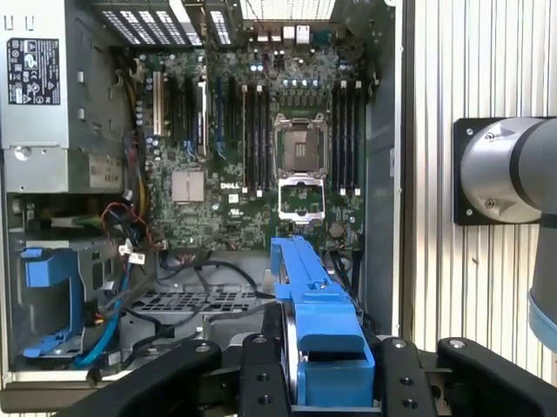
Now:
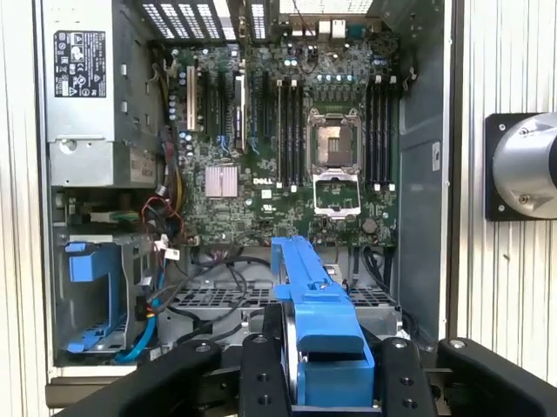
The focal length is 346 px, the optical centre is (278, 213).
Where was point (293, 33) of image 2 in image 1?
[259, 38]
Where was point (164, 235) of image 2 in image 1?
[128, 240]
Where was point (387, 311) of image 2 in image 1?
hidden
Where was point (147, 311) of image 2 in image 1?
[96, 317]
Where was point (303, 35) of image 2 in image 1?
[268, 40]
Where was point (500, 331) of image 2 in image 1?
[469, 332]
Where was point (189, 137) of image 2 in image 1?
[156, 142]
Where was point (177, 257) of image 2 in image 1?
[142, 261]
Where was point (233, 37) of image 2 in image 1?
[199, 43]
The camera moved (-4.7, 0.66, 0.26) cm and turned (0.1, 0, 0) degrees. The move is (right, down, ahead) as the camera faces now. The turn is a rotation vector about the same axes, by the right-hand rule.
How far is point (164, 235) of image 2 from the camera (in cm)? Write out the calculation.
In image 1: (128, 240)
Lens distortion: small
Without the rotation = (128, 240) rotated by (-0.1, 0, 0) degrees = (128, 241)
Disparity in x = 128 − 164 = -36 px
Pixels from centre = 128 − 278 = -150 px
Depth = (focal length × move right − pixels from centre × move ahead) / disparity = (346 × (-4.7) − (-150) × 0.26) / (-36) = (-1626.2 − (-39)) / (-36) = -1587.2 / (-36) = 44.1 cm
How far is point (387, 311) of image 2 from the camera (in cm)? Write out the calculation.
In image 1: hidden, so can't triangulate
Depth ≈ 41.6 cm
